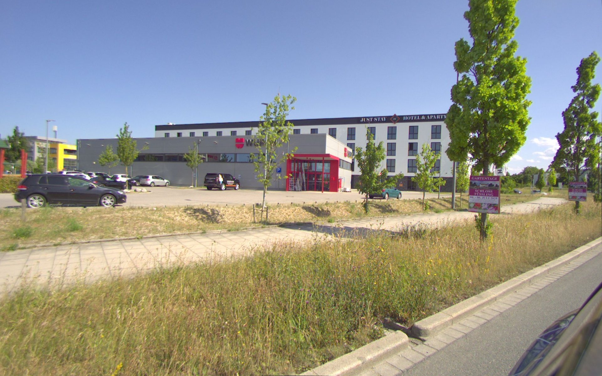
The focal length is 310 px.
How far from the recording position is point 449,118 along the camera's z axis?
308 inches

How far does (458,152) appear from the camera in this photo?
7663 mm

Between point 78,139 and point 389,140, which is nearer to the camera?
point 78,139

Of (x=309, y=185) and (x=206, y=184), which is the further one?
(x=309, y=185)

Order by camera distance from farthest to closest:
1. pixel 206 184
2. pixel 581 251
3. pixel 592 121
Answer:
pixel 206 184
pixel 592 121
pixel 581 251

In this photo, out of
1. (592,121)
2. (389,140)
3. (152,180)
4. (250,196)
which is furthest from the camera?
(389,140)

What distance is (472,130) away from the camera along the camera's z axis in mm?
8202

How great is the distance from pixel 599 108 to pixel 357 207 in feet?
44.1

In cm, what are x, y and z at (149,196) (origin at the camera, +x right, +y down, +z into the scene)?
(-1066, 87, 2247)

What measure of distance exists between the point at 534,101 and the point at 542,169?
77722 mm

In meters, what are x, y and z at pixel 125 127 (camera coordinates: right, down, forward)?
(-15.05, -4.76, 27.26)

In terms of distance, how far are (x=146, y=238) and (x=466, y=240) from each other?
7.47m

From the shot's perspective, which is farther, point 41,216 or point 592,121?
point 592,121

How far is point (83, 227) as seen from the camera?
7.83 meters

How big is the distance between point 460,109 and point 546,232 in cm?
384

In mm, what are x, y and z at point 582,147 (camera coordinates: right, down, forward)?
(13169, -1636, 14346)

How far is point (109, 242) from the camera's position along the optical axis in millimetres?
6349

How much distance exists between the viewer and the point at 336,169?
39.9 m

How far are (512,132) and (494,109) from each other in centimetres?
58

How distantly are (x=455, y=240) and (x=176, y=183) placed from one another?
137 feet

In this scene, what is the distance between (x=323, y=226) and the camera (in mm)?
9189

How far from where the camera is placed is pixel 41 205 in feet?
42.4

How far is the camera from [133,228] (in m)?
7.91
